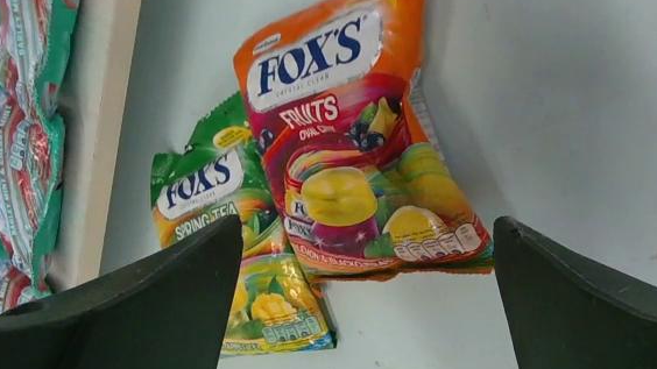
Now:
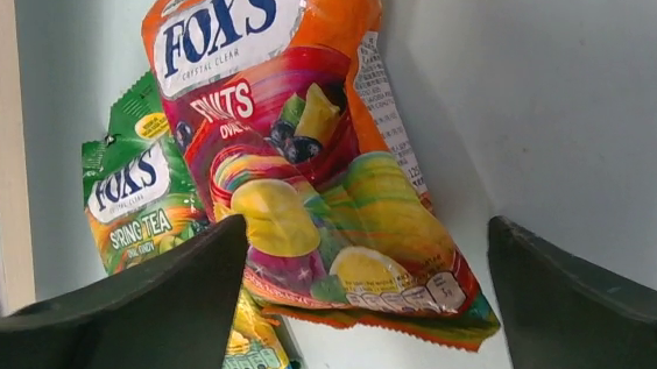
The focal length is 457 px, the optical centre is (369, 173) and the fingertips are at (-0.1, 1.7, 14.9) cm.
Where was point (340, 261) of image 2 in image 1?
[393, 219]
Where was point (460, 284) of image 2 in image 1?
[478, 233]
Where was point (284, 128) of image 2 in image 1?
[361, 126]
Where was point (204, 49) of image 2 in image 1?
[298, 75]
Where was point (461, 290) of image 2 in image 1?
[478, 237]
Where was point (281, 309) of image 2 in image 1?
[328, 278]
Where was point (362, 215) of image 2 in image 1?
[411, 187]
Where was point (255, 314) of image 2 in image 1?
[303, 287]
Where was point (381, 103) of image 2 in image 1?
[421, 116]
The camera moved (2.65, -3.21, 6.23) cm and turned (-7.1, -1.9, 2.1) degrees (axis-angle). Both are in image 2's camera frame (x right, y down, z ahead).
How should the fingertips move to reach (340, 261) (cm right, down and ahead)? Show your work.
In image 1: (393, 219)
Lens distortion: small
Without the rotation = (393, 219) rotated by (7.1, 1.9, -2.1) degrees = (409, 161)
Parallax in y = 161 - 261 = -100 px
Pixels from centre = 161 - 173 = -12 px
Depth = (focal length · move down - pixels from centre · move ahead) / parallax = (457 · (-3.21) - (-12) · 6.23) / (-100) = (-1466.97 - (-74.76)) / (-100) = -1392.21 / (-100) = 13.9 cm
Right of the camera = (x - centre x) · depth / focal length = (340 - 369) · 13.9 / 457 = -0.9 cm
Down from the camera = (y - centre y) · depth / focal length = (261 - 173) · 13.9 / 457 = 2.7 cm
Offset = (right, down, depth) - fingertips = (-0.9, 2.7, 13.9) - (-0.1, 1.7, 14.9) = (-0.8, 1.0, -1.0) cm
Between the fingers? yes
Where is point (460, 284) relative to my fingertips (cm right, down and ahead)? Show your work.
In image 1: (478, 233)
Lens distortion: small
Without the rotation = (478, 233) rotated by (7.1, 1.9, -2.1) degrees = (494, 172)
Parallax in y = 172 - 284 = -112 px
Pixels from centre = 172 - 173 = -1 px
Depth = (focal length · move down - pixels from centre · move ahead) / parallax = (457 · (-3.21) - (-1) · 6.23) / (-112) = (-1466.97 - (-6.23)) / (-112) = -1460.74 / (-112) = 13.0 cm
Right of the camera = (x - centre x) · depth / focal length = (460 - 369) · 13.0 / 457 = 2.6 cm
Down from the camera = (y - centre y) · depth / focal length = (284 - 173) · 13.0 / 457 = 3.2 cm
Offset = (right, down, depth) - fingertips = (2.6, 3.2, 13.0) - (-0.1, 1.7, 14.9) = (2.7, 1.5, -1.9) cm
Between the fingers? maybe
